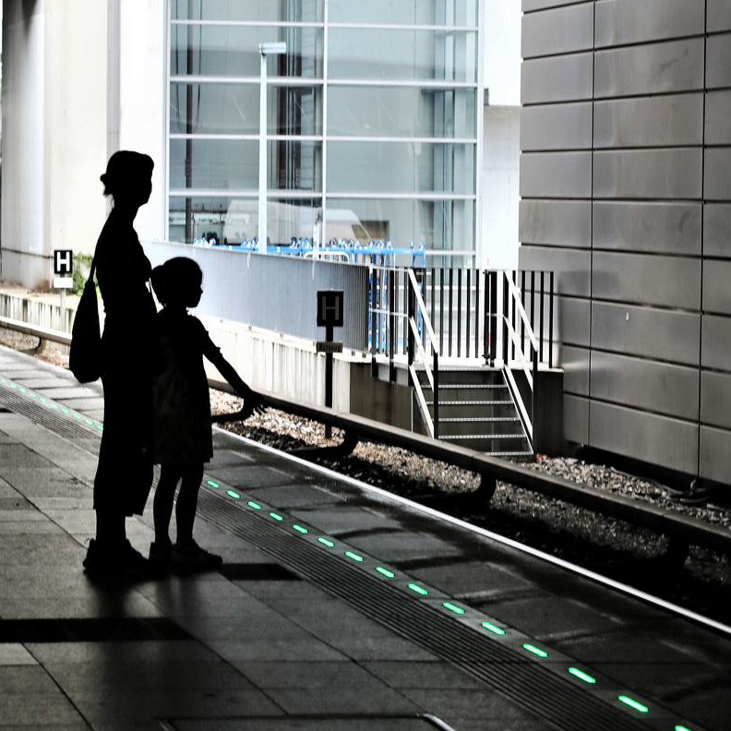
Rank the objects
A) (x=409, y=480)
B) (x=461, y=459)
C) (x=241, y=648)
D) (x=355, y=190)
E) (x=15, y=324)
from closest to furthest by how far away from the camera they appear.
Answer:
(x=241, y=648) < (x=461, y=459) < (x=409, y=480) < (x=15, y=324) < (x=355, y=190)

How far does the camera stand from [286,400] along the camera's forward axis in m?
14.1

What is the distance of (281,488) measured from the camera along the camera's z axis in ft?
36.8

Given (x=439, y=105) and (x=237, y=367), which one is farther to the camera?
(x=439, y=105)

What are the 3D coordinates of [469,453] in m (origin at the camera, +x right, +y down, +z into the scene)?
(0.69, 0.58, 10.95)

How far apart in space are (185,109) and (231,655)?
28.5m

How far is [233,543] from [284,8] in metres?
27.1

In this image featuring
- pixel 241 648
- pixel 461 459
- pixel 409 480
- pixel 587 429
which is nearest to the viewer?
pixel 241 648

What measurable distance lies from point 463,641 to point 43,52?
3438cm

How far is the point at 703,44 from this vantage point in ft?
47.9

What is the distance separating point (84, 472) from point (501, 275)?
9.87 meters

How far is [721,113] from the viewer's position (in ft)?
47.0

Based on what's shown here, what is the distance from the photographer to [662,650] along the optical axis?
6796 mm

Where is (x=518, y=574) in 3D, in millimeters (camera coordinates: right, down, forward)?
(769, 1053, 8317)

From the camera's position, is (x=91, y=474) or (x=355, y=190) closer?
(x=91, y=474)

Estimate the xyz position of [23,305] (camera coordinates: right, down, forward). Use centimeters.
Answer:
(-729, -129, 3543)

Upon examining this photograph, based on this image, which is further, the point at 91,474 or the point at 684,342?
the point at 684,342

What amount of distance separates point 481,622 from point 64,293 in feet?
86.8

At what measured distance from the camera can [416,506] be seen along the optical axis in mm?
10388

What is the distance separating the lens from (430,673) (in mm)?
6339

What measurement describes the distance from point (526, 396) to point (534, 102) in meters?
3.17

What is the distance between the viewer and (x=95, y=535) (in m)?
9.02

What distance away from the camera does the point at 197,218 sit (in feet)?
111
